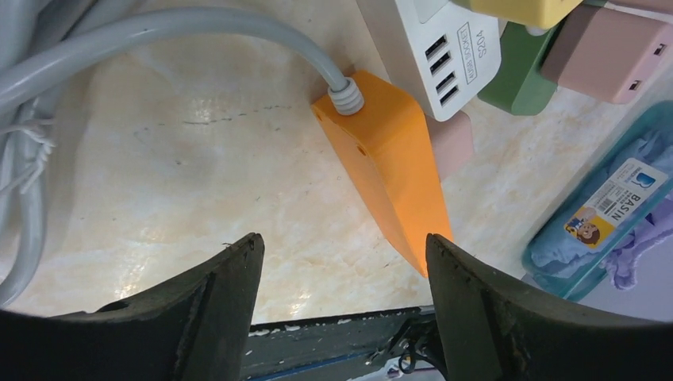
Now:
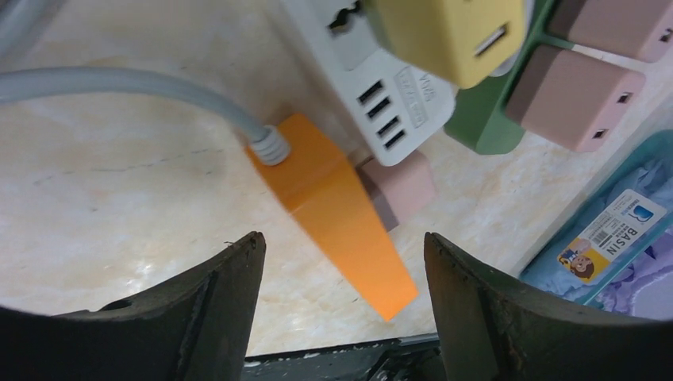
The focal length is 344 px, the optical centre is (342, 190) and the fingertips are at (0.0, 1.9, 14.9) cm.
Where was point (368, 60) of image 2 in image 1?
[438, 14]
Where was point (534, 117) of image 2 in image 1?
[571, 73]
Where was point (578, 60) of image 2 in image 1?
[616, 17]
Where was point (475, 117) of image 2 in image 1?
[513, 77]
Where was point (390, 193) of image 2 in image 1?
[438, 149]
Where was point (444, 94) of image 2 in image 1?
[494, 51]
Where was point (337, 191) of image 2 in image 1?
[404, 143]
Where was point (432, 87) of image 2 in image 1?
[485, 44]
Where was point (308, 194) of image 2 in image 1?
[378, 144]
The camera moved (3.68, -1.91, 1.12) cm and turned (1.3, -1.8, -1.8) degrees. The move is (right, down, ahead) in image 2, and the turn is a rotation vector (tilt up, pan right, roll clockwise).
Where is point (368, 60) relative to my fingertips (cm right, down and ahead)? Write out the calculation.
In image 1: (438, 14)
Lens distortion: small
With the camera's turn undone = (438, 14) rotated by (-1.3, 1.8, 1.8) degrees = (454, 25)
Parallax in x = 454 - 368 = 86 px
Pixels from centre = 454 - 342 = 112 px
Depth = (focal length * move right - pixels from centre * move ahead) / parallax = (344 * 3.68 - 112 * 1.12) / 86 = (1265.92 - 125.44) / 86 = 1140.48 / 86 = 13.3 cm
Right of the camera = (x - centre x) * depth / focal length = (368 - 342) * 13.3 / 344 = 1.0 cm
Down from the camera = (y - centre y) * depth / focal length = (60 - 190) * 13.3 / 344 = -5.0 cm
Offset = (right, down, depth) - fingertips = (1.0, -5.0, 13.3) - (0.0, 1.9, 14.9) = (1.0, -6.9, -1.6) cm
Between the fingers? no
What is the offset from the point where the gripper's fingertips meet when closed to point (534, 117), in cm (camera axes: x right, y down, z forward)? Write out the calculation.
In image 1: (571, 73)
Lens distortion: small
With the camera's turn undone = (571, 73) rotated by (-1.3, 1.8, 1.8) degrees = (589, 87)
Parallax in x = 589 - 534 = 55 px
Pixels from centre = 589 - 342 = 247 px
Depth = (focal length * move right - pixels from centre * move ahead) / parallax = (344 * 3.68 - 247 * 1.12) / 55 = (1265.92 - 276.64) / 55 = 989.28 / 55 = 18.0 cm
Right of the camera = (x - centre x) * depth / focal length = (534 - 342) * 18.0 / 344 = 10.0 cm
Down from the camera = (y - centre y) * depth / focal length = (117 - 190) * 18.0 / 344 = -3.8 cm
Offset = (right, down, depth) - fingertips = (10.0, -3.8, 18.0) - (0.0, 1.9, 14.9) = (10.0, -5.7, 3.1) cm
Between the fingers? no
